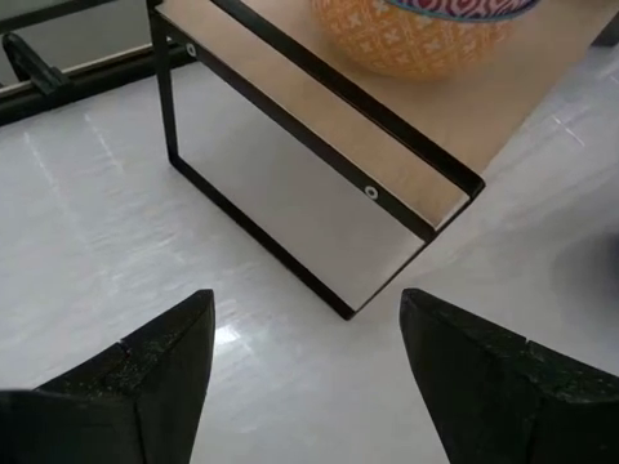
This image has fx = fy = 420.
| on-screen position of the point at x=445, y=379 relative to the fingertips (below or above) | below |
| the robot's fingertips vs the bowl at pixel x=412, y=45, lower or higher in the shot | lower |
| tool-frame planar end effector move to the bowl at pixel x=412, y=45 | right by 0.061 metres; up by 0.074 metres |
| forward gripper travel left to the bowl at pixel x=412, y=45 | 0.134 metres |
